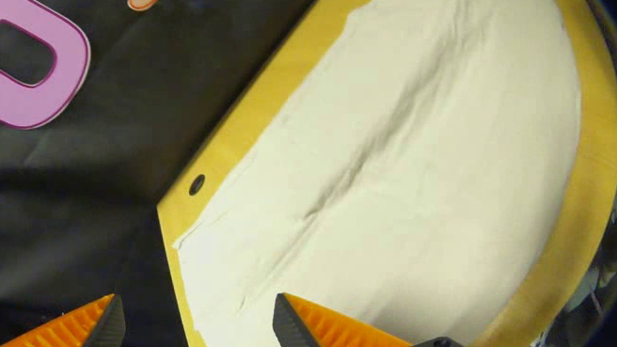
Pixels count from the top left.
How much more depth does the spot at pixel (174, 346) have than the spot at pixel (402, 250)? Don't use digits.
Thirty-three centimetres.

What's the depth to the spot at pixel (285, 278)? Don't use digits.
Thirty-two centimetres.

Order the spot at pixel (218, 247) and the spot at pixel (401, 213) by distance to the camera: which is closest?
The spot at pixel (401, 213).

